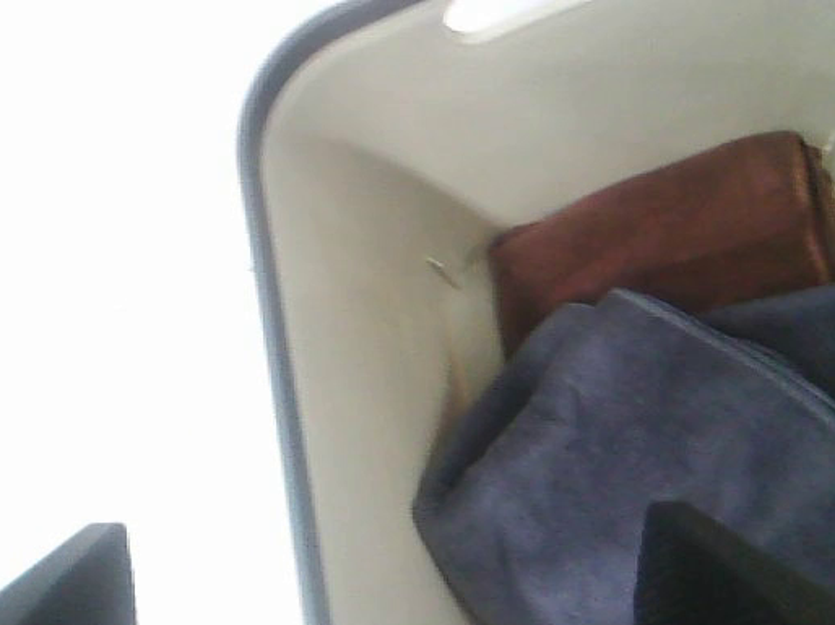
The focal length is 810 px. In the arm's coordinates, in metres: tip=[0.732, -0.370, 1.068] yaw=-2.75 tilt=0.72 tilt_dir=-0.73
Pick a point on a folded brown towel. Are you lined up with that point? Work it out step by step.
Folded brown towel: pixel (666, 228)
Spot straight below the gripper: (558, 581)
Offset right in the picture: about 0.054 m
Offset up in the picture: about 0.171 m
Picture right, in the arm's axes = (cos(yaw), sin(yaw)) = (cos(-2.75), sin(-2.75)) = (-0.924, -0.382)
Picture up, in the arm's axes = (-sin(yaw), cos(yaw)) = (0.382, -0.924)
Move = offset right * picture right + offset up * picture up = 0.054 * (-0.924, -0.382) + 0.171 * (0.382, -0.924) = (0.015, -0.179) m
Goal = tip + move = (0.732, -0.370) + (0.015, -0.179) = (0.747, -0.549) m
Distance to move = sqrt(0.015^2 + (-0.179)^2) = 0.180 m
Lined up (within 0.02 m)? 0.180 >= 0.02, so no
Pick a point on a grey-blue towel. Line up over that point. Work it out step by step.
Grey-blue towel: pixel (618, 471)
Spot straight below the gripper: (558, 581)
Offset right in the picture: about 0.025 m
Offset up in the picture: about 0.045 m
Picture right, in the arm's axes = (cos(yaw), sin(yaw)) = (cos(-2.75), sin(-2.75)) = (-0.924, -0.382)
Picture up, in the arm's axes = (-sin(yaw), cos(yaw)) = (0.382, -0.924)
Move = offset right * picture right + offset up * picture up = 0.025 * (-0.924, -0.382) + 0.045 * (0.382, -0.924) = (-0.006, -0.051) m
Goal = tip + move = (0.732, -0.370) + (-0.006, -0.051) = (0.726, -0.421) m
Distance to move = sqrt((-0.006)^2 + (-0.051)^2) = 0.051 m
Lined up to begin with (within 0.02 m)? 0.051 >= 0.02, so no
